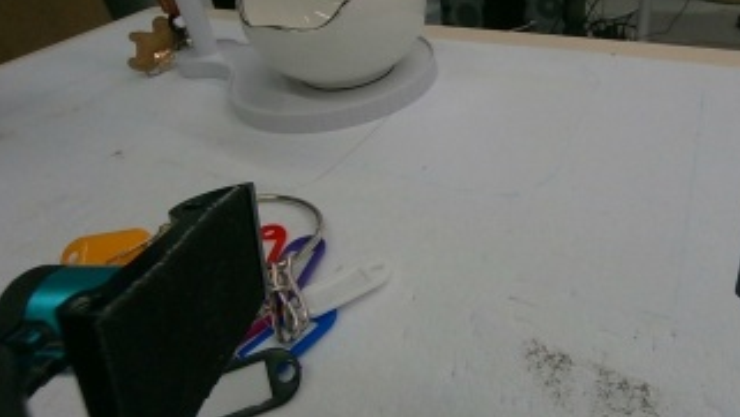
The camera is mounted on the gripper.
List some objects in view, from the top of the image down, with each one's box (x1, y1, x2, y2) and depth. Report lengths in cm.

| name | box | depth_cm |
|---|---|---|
| brown figurine | [127, 16, 175, 76] | 46.3 |
| white round stand | [178, 37, 436, 134] | 37.0 |
| key ring with tags | [256, 194, 325, 343] | 21.0 |

